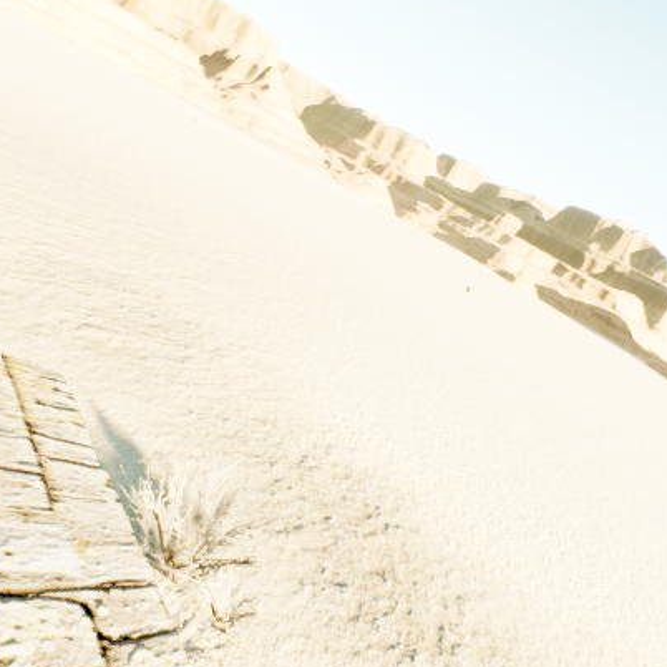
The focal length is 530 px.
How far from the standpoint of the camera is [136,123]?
39.0 m

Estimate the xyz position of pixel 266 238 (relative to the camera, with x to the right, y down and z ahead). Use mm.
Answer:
(-3110, -4679, 25852)

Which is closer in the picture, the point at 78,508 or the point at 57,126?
the point at 78,508

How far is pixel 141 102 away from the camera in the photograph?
55.0m

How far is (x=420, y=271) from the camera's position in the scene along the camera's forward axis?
45.2 metres

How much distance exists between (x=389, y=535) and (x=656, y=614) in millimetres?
6805

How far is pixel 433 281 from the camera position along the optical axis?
43564mm

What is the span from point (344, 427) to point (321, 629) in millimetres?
5423

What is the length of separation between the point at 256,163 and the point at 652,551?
2087 inches

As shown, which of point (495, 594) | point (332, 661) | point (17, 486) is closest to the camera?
point (17, 486)

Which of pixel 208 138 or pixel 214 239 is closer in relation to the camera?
pixel 214 239

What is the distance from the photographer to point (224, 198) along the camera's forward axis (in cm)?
2983

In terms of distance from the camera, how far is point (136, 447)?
823 cm

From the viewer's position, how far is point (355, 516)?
9227mm

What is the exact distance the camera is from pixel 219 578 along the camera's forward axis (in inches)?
249

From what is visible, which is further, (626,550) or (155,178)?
(155,178)

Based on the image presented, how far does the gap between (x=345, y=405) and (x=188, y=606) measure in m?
7.16

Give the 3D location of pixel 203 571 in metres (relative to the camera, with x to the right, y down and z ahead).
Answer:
(-1.49, 2.78, 6.61)

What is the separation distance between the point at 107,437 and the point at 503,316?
42604 mm

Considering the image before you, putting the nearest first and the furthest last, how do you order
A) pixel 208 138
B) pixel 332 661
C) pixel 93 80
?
pixel 332 661 → pixel 93 80 → pixel 208 138

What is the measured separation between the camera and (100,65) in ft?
225

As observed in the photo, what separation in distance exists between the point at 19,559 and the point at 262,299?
15.5 m

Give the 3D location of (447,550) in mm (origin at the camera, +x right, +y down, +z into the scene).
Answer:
(2094, 3867, 9617)
